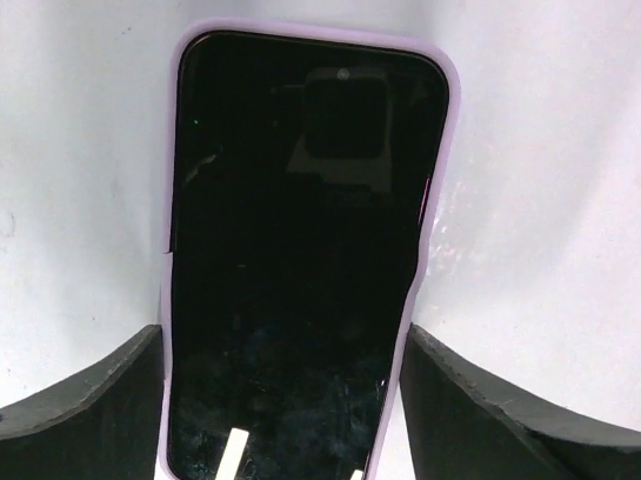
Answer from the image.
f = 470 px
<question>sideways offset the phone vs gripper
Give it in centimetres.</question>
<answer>0.5 cm right</answer>
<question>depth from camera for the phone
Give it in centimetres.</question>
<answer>14.1 cm</answer>
